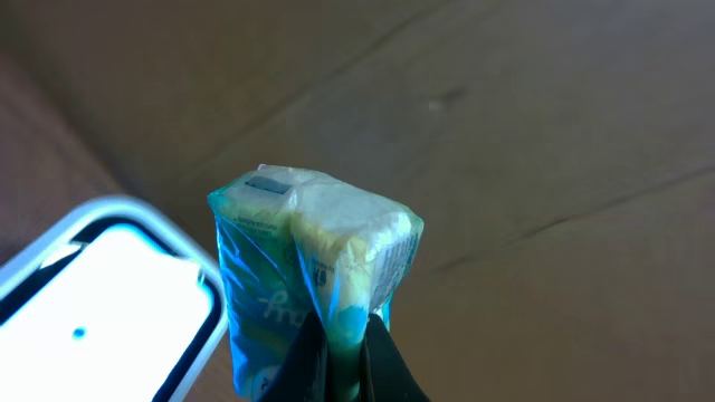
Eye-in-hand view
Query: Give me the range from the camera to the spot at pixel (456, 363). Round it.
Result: 27 cm from the camera.
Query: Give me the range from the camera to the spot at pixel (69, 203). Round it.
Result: 22 cm from the camera.
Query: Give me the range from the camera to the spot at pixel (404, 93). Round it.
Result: 20 cm from the camera.
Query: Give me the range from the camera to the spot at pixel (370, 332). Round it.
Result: 8 cm from the camera.
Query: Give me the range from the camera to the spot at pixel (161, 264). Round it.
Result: 16 cm from the camera.
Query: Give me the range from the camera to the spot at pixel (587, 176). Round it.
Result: 20 cm from the camera.
